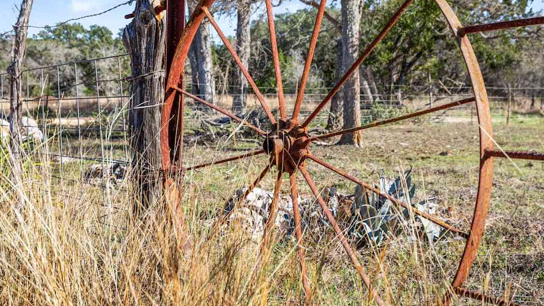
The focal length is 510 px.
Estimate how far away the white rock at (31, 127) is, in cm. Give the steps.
Opposite edges: (22, 116), (43, 141)
Physical size ≈ 23.1 cm
Apparent size = √((43 - 22)² + (141 - 116)²) = 33 px
Distance from the camera = focal length · physical size / apparent size = 510 · 23.1 / 33 = 357.0 cm
